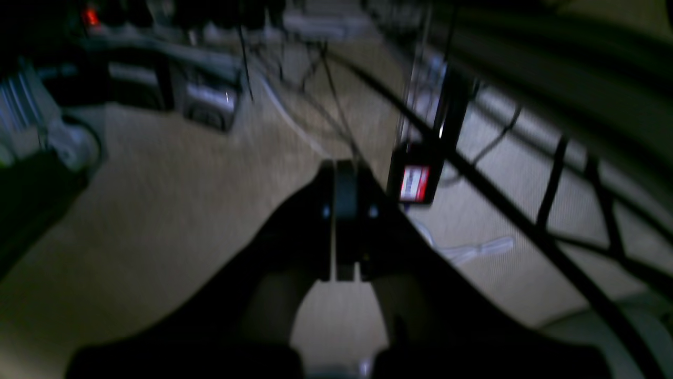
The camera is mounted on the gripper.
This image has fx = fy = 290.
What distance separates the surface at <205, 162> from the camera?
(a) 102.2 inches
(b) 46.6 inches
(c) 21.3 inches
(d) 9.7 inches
(d)
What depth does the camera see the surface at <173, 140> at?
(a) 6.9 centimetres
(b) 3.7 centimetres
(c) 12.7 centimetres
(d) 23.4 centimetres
(d)
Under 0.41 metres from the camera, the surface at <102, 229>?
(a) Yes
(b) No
(a)
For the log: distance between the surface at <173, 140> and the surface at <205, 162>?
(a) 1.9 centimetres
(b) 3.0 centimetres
(b)
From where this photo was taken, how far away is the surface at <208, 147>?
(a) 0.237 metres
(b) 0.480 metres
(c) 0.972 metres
(a)
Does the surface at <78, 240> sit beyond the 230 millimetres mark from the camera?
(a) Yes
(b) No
(a)
